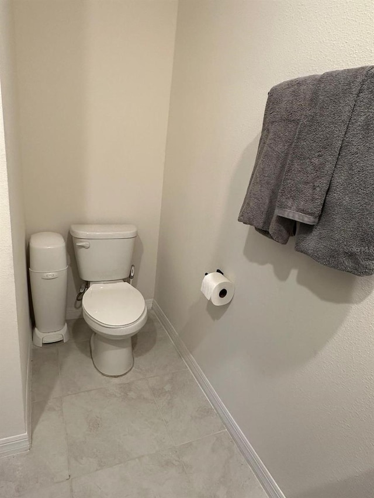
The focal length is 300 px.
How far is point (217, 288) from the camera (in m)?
1.439
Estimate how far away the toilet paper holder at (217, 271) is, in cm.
144.6
